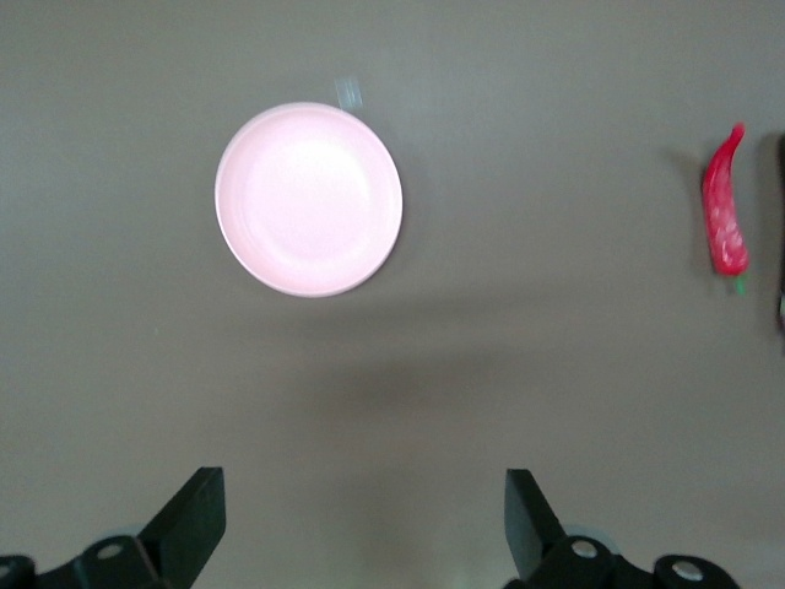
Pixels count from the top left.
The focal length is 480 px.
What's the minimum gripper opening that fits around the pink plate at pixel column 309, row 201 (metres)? ~0.197 metres
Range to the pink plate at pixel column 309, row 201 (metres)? ~0.516 metres
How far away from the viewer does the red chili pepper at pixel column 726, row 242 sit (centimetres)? ~50.4 centimetres
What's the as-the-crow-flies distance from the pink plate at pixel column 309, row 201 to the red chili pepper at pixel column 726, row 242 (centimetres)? ~45.0 centimetres
